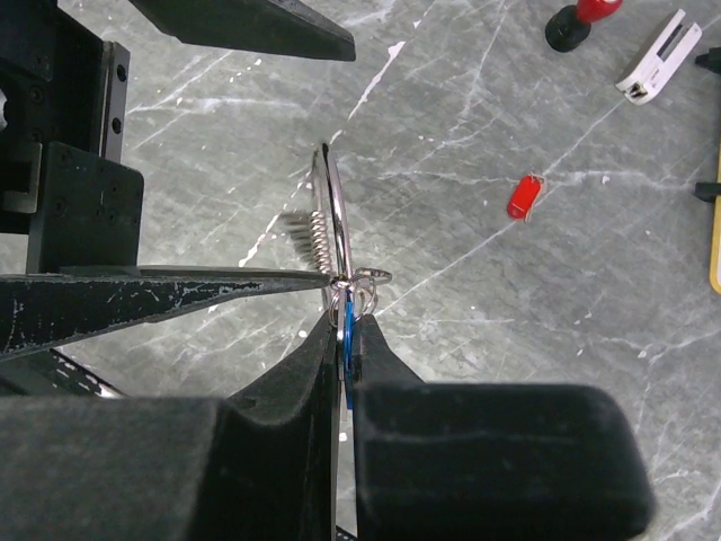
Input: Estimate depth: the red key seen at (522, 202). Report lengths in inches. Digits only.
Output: 18.0
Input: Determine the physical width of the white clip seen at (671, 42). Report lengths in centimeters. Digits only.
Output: 4.2
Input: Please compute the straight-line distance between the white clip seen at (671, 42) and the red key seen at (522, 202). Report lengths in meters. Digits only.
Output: 0.234
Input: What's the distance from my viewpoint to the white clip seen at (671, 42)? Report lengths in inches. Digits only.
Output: 18.1
